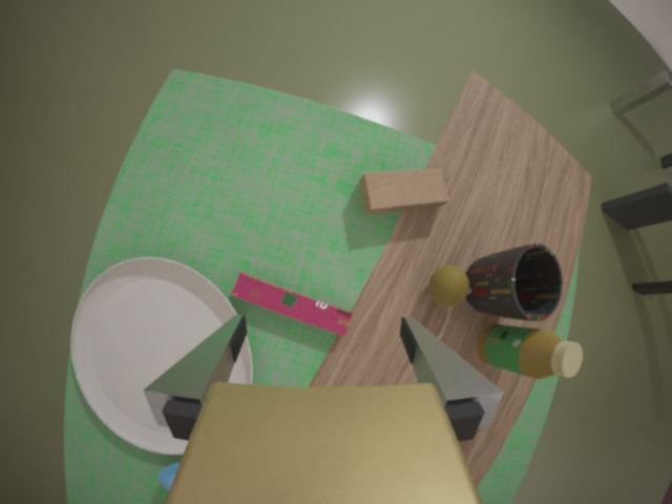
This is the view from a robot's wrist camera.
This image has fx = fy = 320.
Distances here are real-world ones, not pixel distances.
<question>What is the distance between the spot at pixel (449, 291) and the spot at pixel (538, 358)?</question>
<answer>roughly 102 mm</answer>
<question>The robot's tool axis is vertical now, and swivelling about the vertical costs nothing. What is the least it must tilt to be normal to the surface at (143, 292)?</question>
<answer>roughly 0°</answer>
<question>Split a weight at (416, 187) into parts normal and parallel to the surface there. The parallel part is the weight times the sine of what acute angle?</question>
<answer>roughly 0°</answer>
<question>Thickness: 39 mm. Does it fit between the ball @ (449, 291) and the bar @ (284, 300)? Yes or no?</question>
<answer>yes</answer>
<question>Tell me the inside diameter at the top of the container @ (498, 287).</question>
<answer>roughly 62 mm</answer>
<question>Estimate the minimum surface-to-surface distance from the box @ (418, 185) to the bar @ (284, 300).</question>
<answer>roughly 92 mm</answer>
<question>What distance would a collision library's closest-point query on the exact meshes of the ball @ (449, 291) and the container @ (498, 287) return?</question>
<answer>roughly 8 mm</answer>
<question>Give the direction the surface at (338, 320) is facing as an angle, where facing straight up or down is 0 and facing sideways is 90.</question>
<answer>roughly 0°</answer>
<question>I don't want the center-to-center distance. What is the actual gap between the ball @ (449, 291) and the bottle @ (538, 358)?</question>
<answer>roughly 55 mm</answer>
